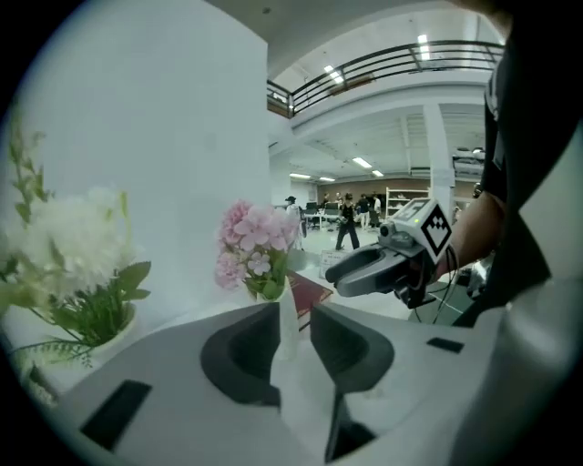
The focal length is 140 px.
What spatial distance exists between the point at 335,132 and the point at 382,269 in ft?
10.043

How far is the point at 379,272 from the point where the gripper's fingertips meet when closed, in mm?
98

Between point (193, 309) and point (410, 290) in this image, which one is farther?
point (193, 309)

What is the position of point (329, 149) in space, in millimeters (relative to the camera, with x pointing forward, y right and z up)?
(3359, 995, 2335)

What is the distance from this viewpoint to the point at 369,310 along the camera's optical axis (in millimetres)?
353

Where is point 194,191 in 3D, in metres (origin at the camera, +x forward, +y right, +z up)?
(0.367, -0.312, 0.135)

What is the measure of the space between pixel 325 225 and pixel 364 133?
3196 mm

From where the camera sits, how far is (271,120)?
2.164m

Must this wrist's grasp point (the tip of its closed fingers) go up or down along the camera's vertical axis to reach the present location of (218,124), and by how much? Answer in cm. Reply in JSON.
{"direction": "up", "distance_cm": 44.6}

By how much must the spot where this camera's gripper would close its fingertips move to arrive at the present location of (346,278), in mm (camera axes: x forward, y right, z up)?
(47, 57, 0)

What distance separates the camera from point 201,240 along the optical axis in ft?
1.319

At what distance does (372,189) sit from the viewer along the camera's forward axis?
4535 millimetres

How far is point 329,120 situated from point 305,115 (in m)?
0.533

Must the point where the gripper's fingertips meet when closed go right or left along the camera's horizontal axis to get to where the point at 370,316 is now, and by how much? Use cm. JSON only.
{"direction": "right", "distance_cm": 3.9}

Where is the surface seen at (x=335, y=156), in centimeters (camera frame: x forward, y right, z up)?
(358.0, 123.8, 228.4)

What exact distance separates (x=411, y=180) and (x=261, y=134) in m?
5.772

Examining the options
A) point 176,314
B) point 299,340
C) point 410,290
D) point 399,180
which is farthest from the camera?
point 399,180

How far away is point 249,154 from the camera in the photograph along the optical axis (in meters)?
0.484

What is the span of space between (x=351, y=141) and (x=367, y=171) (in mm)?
1874

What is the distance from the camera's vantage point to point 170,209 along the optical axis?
0.323m

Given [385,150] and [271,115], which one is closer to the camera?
[271,115]

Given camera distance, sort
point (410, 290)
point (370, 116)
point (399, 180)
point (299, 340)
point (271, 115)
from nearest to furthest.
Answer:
point (410, 290)
point (299, 340)
point (370, 116)
point (271, 115)
point (399, 180)

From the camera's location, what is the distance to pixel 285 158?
3951 millimetres

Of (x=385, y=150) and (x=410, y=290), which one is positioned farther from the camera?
(x=385, y=150)

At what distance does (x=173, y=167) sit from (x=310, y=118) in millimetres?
2810

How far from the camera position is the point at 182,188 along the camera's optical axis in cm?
33.9

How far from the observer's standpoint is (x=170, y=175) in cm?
30.6
